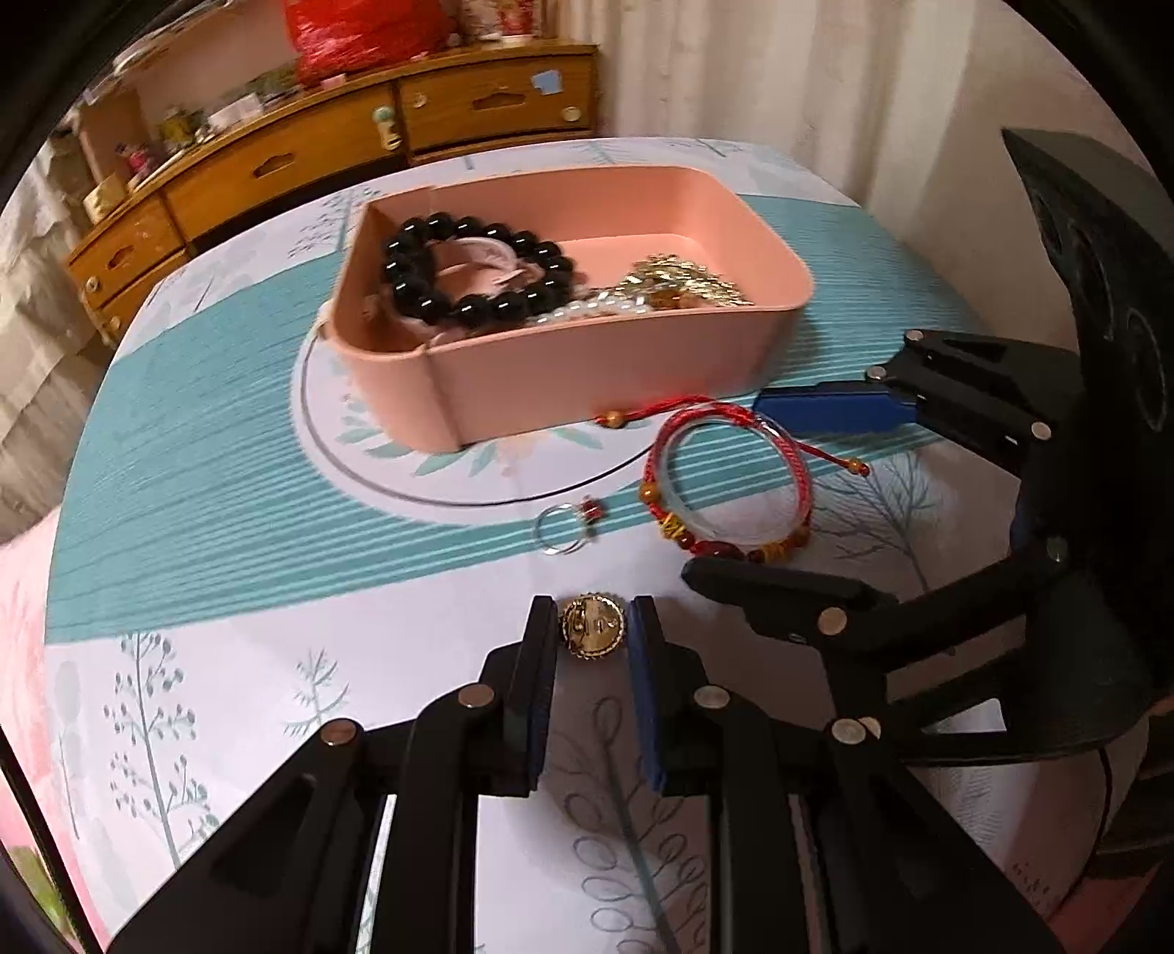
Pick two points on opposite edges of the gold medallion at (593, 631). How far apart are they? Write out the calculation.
Physical span ≈ 1.9 cm
Endpoints: (588, 594), (598, 657)
Span in the image = √((598 − 588)² + (657 − 594)²) = 64 px
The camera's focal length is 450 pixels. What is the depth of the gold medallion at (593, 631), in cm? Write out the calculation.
Depth = focal length × physical span ÷ span in the image = 450 × 1.9 ÷ 64 = 13.4 cm
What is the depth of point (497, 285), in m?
0.170
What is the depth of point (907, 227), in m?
0.254
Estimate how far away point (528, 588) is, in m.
0.134
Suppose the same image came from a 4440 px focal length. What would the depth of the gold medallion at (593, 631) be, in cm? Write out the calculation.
Depth = focal length × physical span ÷ span in the image = 4440 × 1.9 ÷ 64 = 131.8 cm
